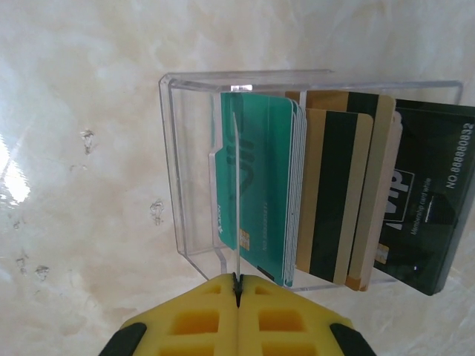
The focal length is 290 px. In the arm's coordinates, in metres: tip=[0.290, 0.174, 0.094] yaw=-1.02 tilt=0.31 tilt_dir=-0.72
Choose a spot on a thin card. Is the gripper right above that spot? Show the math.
Thin card: pixel (237, 193)
Spot straight below the gripper: (195, 193)
Offset right in the picture ≈ 0.017 m
Offset up in the picture ≈ 0.010 m
Picture right, in the arm's axes = (cos(yaw), sin(yaw)) = (cos(-1.02), sin(-1.02)) = (0.523, -0.852)
Picture up, in the arm's axes = (-sin(yaw), cos(yaw)) = (0.852, 0.523)
Move = offset right × picture right + offset up × picture up = 0.017 × (0.523, -0.852) + 0.010 × (0.852, 0.523) = (0.017, -0.009) m
Goal = tip + move = (0.290, 0.174) + (0.017, -0.009) = (0.307, 0.165) m
Distance to move = √(0.017² + (-0.009)²) = 0.019 m
Lined up (within 0.02 m)? 0.019 < 0.02, so yes
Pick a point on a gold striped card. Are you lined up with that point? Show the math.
Gold striped card: pixel (335, 200)
Spot straight below the gripper: (195, 193)
Offset right in the picture ≈ 0.056 m
Offset up in the picture ≈ 0.010 m (measured in the arm's xy plane; from this camera angle, the point appears below the landing spot)
Picture right, in the arm's axes = (cos(yaw), sin(yaw)) = (cos(-1.02), sin(-1.02)) = (0.523, -0.852)
Picture up, in the arm's axes = (-sin(yaw), cos(yaw)) = (0.852, 0.523)
Move = offset right × picture right + offset up × picture up = 0.056 × (0.523, -0.852) + 0.010 × (0.852, 0.523) = (0.038, -0.042) m
Goal = tip + move = (0.290, 0.174) + (0.038, -0.042) = (0.328, 0.132) m
Distance to move = √(0.038² + (-0.042)²) = 0.057 m
Lined up (within 0.02 m)? 0.057 ≥ 0.02, so no
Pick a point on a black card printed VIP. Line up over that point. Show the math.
Black card printed VIP: pixel (430, 185)
Spot straight below the gripper: (195, 193)
Offset right in the picture ≈ 0.095 m
Offset up in the picture ≈ 0.018 m
Picture right, in the arm's axes = (cos(yaw), sin(yaw)) = (cos(-1.02), sin(-1.02)) = (0.523, -0.852)
Picture up, in the arm's axes = (-sin(yaw), cos(yaw)) = (0.852, 0.523)
Move = offset right × picture right + offset up × picture up = 0.095 × (0.523, -0.852) + 0.018 × (0.852, 0.523) = (0.065, -0.072) m
Goal = tip + move = (0.290, 0.174) + (0.065, -0.072) = (0.355, 0.102) m
Distance to move = √(0.065² + (-0.072)²) = 0.097 m
Already lined up (within 0.02 m)? 0.097 ≥ 0.02, so no
